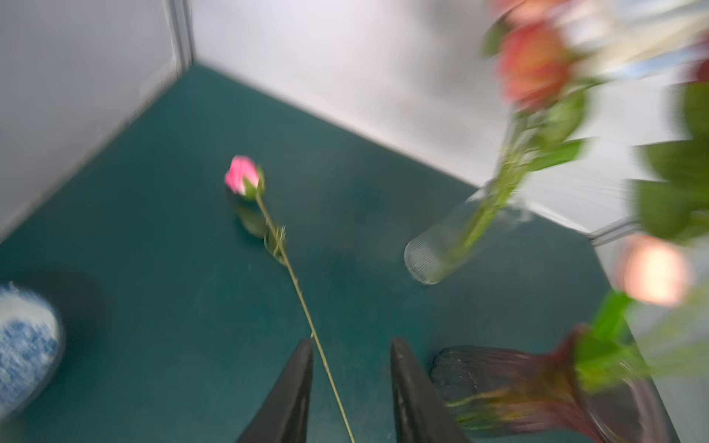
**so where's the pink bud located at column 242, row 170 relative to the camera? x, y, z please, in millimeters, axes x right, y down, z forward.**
(-168, -66, 385)

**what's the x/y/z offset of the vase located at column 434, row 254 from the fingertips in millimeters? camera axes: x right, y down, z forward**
(137, 10, 311)

